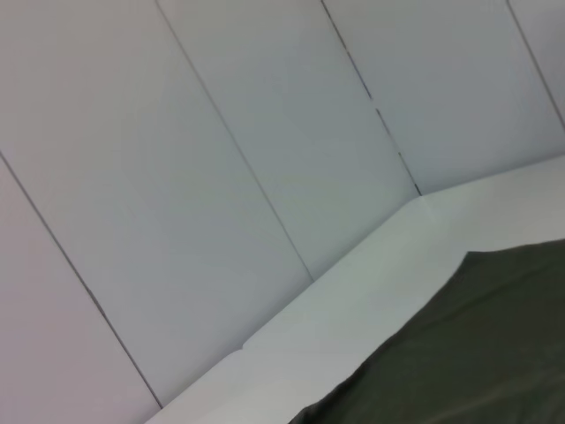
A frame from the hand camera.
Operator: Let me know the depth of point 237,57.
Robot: 107.9 centimeters
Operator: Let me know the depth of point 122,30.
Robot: 95.3 centimeters
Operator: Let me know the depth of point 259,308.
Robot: 102.9 centimeters
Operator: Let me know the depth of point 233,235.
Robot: 102.0 centimeters
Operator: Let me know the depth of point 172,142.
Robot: 97.8 centimeters
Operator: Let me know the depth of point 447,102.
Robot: 110.9 centimeters
